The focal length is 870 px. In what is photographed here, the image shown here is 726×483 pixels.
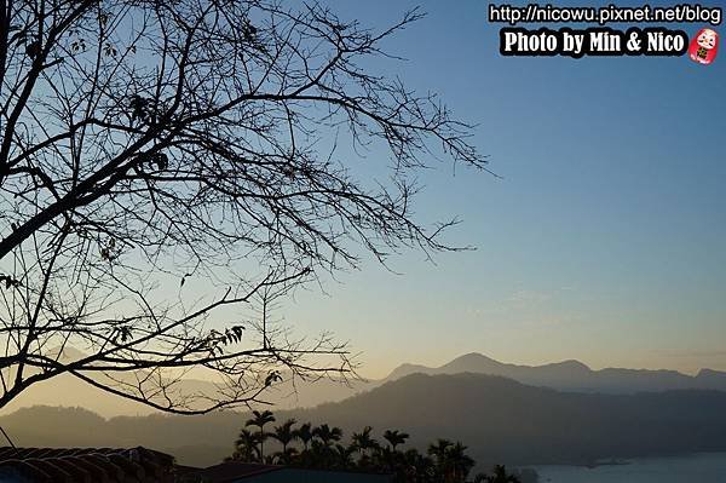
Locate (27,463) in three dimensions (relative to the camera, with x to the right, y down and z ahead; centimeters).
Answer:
(-180, 118, 467)

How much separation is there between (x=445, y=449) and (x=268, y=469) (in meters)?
31.1

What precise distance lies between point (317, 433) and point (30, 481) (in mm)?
53490

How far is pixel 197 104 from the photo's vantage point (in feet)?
14.8

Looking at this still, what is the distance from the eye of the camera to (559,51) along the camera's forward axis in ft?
42.6

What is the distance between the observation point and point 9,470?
33.4 ft

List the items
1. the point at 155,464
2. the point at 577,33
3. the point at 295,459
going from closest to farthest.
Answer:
the point at 155,464
the point at 577,33
the point at 295,459

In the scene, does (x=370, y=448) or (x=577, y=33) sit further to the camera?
(x=370, y=448)

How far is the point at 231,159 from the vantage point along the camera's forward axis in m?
4.38

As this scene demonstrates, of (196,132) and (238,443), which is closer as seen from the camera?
(196,132)

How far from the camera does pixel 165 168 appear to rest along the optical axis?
446cm

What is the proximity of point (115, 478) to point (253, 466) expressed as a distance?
25458 mm

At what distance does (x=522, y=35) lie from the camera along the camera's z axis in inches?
508

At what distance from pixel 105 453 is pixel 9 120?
7.40 m

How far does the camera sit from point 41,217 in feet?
14.1

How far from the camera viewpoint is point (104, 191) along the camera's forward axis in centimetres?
443

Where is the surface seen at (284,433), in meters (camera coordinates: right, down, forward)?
(-5.59, 13.79, 62.59)

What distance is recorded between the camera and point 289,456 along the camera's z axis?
203 ft

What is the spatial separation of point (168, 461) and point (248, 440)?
1979 inches

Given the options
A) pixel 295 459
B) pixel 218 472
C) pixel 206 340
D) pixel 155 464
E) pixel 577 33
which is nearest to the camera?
pixel 206 340

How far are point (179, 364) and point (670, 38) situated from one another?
466 inches

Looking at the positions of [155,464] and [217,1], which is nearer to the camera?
[217,1]

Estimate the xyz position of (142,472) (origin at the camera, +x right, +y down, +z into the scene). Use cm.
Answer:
(-275, 287, 1086)
